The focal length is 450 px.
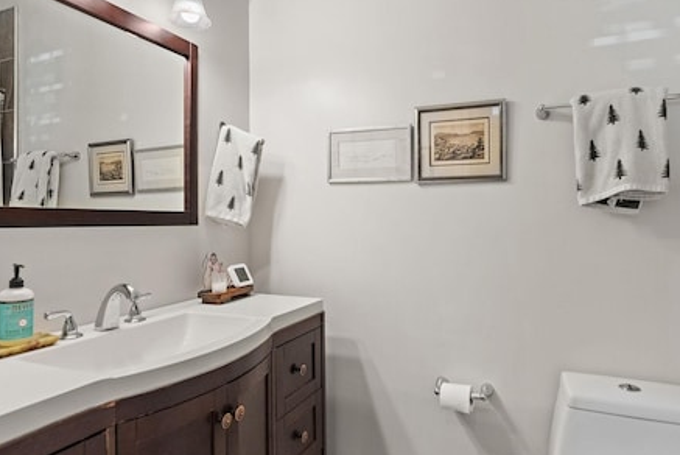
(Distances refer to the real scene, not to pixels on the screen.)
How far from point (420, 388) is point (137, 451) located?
112 centimetres

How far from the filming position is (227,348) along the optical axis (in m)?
1.17

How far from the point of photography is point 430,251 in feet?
5.78

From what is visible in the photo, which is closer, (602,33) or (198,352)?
(198,352)

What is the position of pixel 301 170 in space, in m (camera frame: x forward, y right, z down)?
(2.01, -0.17, -0.25)

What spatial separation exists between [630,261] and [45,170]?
6.02 feet

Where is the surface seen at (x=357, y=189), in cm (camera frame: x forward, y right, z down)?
(189, 8, -16)

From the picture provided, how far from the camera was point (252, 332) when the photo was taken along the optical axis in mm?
1274

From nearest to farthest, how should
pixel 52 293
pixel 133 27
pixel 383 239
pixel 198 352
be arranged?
pixel 198 352, pixel 52 293, pixel 133 27, pixel 383 239

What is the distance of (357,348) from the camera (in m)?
1.91

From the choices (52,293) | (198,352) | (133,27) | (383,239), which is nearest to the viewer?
(198,352)

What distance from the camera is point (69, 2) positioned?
1338 mm

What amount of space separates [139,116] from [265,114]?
63cm

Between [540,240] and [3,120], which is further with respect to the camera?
[540,240]

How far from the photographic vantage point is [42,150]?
1.28 metres

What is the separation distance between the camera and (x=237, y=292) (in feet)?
5.93

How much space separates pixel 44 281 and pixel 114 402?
555 millimetres

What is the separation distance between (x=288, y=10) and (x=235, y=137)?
661 mm

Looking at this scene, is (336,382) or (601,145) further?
(336,382)

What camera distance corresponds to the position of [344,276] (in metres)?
1.93

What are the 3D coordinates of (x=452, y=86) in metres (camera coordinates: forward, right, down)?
(1.72, 0.44, -0.55)

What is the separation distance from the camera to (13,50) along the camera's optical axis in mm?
1216

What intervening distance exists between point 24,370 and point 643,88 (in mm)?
1879
